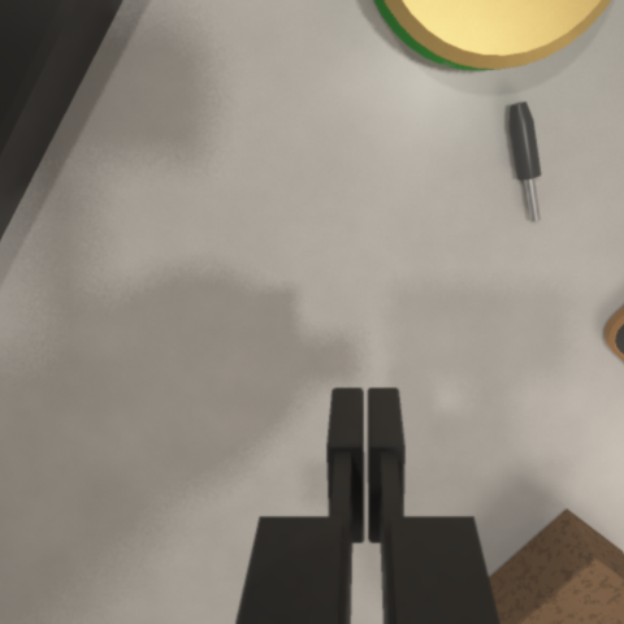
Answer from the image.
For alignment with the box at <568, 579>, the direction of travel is right.
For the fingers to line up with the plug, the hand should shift 6.0 centimeters to the right.
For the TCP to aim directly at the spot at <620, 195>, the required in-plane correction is 10.3 centimeters to the right and 2.6 centimeters up.
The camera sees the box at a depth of 27.4 centimeters.
